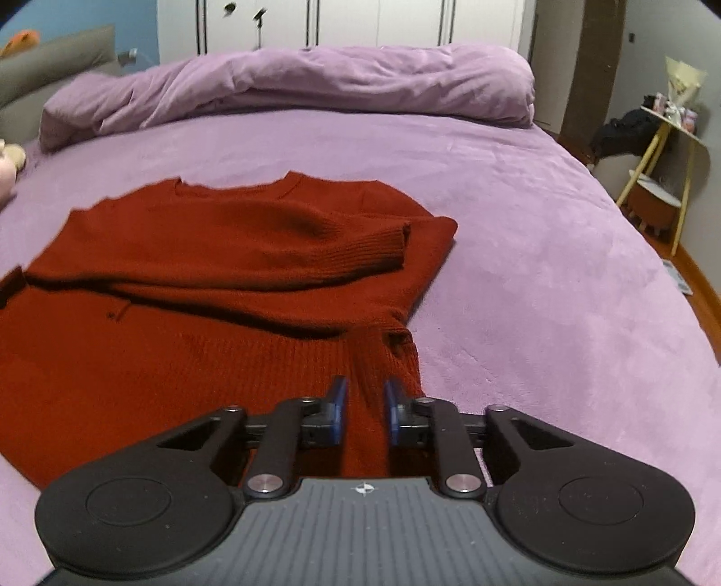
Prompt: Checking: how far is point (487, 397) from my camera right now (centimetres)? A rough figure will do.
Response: 17

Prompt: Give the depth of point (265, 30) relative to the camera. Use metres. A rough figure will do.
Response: 1.49

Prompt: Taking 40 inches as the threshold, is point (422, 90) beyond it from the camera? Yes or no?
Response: No

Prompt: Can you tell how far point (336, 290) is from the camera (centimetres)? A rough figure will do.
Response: 22

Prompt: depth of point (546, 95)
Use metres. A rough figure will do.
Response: 2.63

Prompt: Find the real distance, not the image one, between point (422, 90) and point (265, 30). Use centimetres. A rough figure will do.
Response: 167

